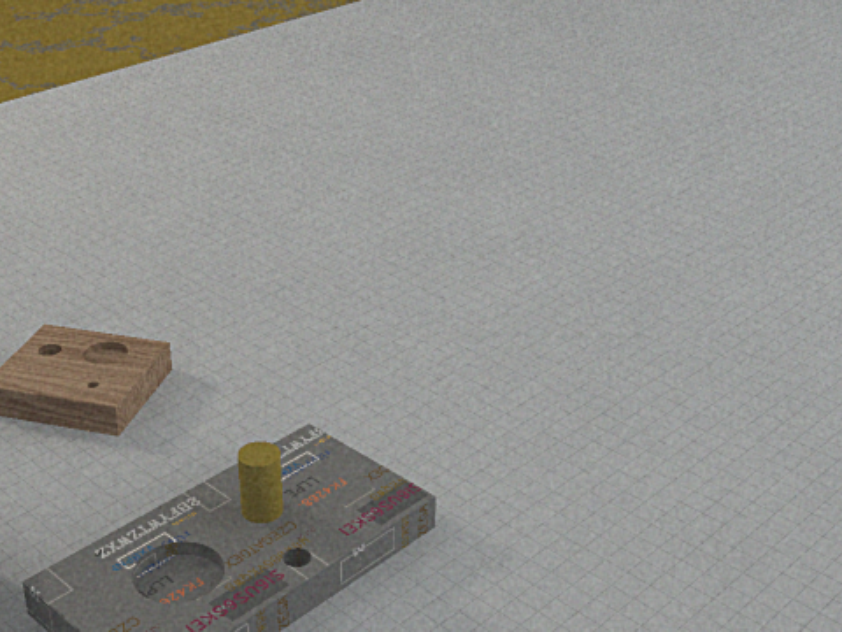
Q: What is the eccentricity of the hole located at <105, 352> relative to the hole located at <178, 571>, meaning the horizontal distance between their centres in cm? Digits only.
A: 16
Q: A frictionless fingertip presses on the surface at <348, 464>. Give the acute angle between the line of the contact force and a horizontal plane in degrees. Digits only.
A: 90
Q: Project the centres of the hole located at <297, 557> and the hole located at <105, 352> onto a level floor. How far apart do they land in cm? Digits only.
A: 17
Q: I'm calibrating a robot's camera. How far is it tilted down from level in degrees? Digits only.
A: 29
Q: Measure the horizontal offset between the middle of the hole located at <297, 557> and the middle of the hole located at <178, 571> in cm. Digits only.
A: 4
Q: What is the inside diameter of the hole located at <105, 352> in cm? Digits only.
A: 2
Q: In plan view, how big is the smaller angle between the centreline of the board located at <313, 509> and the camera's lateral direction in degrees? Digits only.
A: 47
